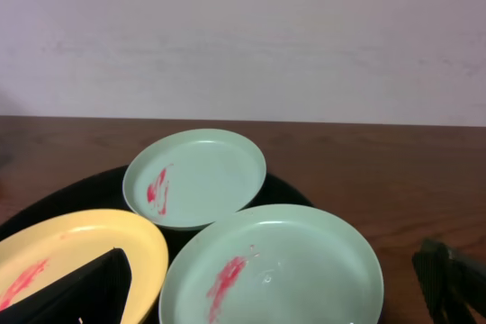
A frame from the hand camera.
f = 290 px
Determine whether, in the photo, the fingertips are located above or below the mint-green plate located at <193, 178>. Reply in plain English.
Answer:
The fingertips appear below the mint-green plate located at <193, 178> in the photo.
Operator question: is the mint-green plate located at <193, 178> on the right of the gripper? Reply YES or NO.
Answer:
NO
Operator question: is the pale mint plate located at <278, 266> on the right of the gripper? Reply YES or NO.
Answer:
YES
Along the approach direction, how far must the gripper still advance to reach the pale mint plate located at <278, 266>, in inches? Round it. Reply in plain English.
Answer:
Only counting the approach direction, the pale mint plate located at <278, 266> is forward of the fingertip plane by 6 in.
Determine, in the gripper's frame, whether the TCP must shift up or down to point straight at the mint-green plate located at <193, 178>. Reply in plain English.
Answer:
To aim directly at the mint-green plate located at <193, 178>, the end effector must shift, in its own frame, down.
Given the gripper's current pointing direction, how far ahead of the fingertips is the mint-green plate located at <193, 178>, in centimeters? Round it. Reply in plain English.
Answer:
The remaining forward travel before the fingers are even with the mint-green plate located at <193, 178> is 27 cm.
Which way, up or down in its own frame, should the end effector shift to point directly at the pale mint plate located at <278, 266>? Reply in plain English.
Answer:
For pointing at the pale mint plate located at <278, 266>, the required vertical shift in gripper coordinates is down.
